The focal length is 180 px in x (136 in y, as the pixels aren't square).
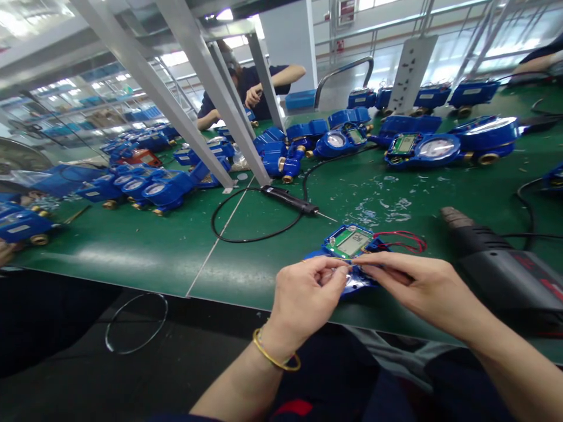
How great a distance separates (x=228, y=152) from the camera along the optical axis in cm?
69.4

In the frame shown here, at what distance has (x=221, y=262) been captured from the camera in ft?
1.358

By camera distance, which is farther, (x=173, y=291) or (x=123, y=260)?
(x=123, y=260)

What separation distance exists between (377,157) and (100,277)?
0.891m

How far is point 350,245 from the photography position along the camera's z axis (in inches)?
10.41

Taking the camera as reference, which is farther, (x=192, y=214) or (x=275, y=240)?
(x=192, y=214)

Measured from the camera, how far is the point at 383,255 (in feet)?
0.647

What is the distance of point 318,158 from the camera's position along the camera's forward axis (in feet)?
2.092

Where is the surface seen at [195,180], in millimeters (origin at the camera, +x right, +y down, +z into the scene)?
(-291, -137, 627)

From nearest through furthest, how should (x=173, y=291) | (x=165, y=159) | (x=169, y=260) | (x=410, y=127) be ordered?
(x=173, y=291) → (x=169, y=260) → (x=410, y=127) → (x=165, y=159)

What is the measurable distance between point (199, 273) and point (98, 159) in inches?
43.27

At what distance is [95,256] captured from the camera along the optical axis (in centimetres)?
51.1

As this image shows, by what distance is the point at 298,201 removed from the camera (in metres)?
0.459

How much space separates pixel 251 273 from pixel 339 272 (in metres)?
0.222

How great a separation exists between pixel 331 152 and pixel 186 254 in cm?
57.4

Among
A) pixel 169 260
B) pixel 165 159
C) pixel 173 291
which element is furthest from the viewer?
pixel 165 159

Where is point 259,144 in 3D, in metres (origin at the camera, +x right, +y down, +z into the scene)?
(-0.074, -0.303, 0.635)

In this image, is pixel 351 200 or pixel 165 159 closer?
pixel 351 200

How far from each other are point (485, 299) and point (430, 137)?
441 mm

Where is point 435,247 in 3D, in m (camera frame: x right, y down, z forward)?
(0.282, 0.089, 0.338)

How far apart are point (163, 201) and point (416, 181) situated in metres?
0.705

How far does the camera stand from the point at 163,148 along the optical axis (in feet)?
3.318

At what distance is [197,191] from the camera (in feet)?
2.171
